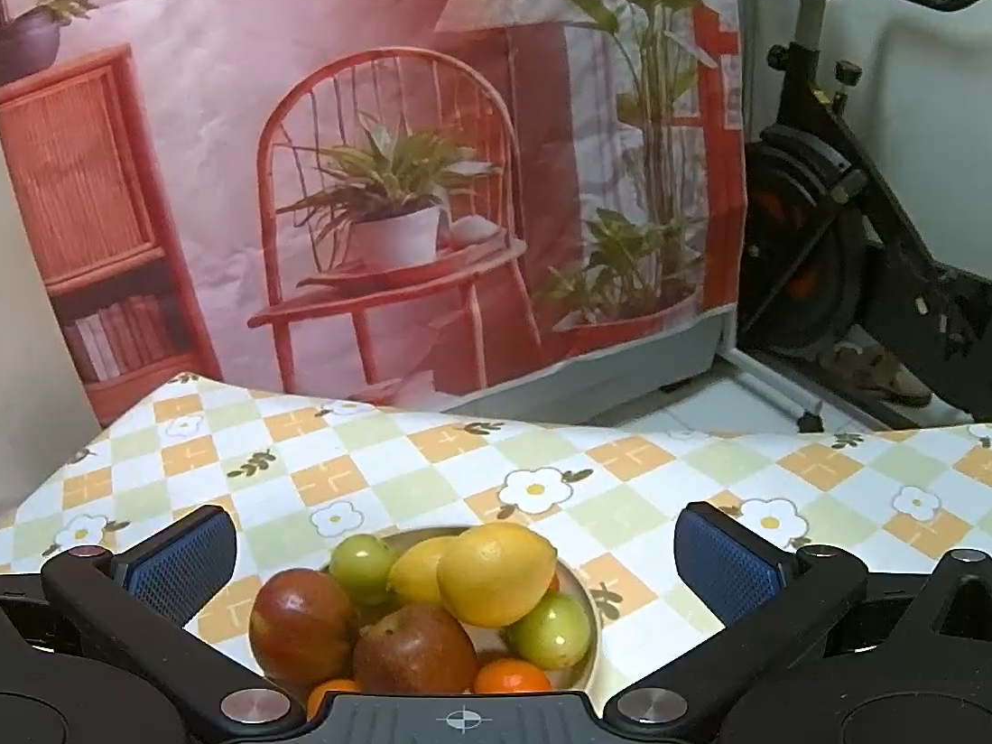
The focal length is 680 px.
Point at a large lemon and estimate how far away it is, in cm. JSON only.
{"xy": [494, 572], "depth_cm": 32.8}
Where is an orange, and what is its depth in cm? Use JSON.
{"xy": [509, 674], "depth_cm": 32.5}
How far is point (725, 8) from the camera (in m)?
1.075
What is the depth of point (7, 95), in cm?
70.6
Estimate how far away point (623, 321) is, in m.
1.264
